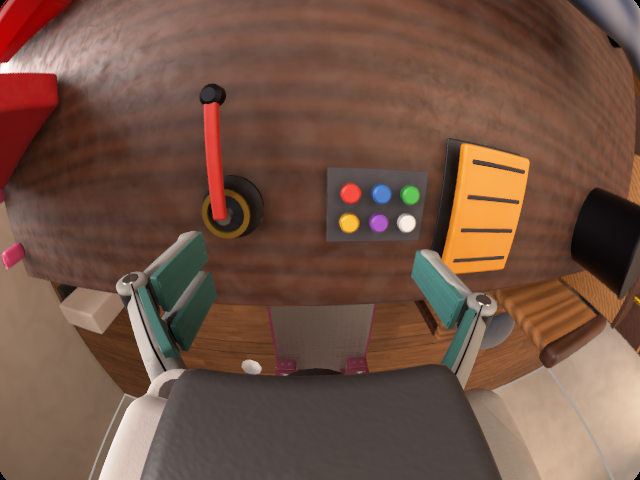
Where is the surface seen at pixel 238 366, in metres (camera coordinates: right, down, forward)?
(-0.651, 1.010, 1.644)

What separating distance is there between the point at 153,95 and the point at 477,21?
55.4 centimetres

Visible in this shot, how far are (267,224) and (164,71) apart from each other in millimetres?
308

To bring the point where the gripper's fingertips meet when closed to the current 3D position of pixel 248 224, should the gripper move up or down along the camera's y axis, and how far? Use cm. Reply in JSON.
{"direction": "up", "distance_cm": 3.6}

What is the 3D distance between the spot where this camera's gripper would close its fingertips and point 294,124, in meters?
0.246

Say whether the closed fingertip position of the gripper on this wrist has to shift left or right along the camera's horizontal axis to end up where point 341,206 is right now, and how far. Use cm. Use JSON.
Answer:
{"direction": "right", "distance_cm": 3.6}

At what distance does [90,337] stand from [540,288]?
140.87 inches

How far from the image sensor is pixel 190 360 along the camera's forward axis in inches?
64.06

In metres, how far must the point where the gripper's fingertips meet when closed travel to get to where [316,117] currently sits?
0.249

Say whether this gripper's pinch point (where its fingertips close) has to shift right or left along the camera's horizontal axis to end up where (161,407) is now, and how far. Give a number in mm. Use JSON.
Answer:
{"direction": "left", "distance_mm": 26}

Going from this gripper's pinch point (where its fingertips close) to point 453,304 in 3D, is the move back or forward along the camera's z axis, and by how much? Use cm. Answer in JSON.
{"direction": "back", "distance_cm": 4.2}

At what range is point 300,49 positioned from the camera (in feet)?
0.838

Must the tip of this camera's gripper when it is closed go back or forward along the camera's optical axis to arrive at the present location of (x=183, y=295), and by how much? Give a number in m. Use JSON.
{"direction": "back", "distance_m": 0.025}

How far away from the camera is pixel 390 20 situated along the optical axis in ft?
0.768

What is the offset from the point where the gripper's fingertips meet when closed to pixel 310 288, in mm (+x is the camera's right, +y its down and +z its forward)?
(-12, 71, 283)

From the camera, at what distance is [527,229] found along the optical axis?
15.20 inches

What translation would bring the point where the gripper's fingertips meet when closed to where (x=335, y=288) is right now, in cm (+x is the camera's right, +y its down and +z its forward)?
(3.2, 7.2, 28.5)

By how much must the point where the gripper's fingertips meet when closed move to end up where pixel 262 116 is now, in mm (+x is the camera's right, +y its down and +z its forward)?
(-76, -187, 163)

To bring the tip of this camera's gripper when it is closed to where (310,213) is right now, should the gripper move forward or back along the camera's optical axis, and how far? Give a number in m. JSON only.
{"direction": "forward", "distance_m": 0.226}

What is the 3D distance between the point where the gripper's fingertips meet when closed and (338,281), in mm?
287
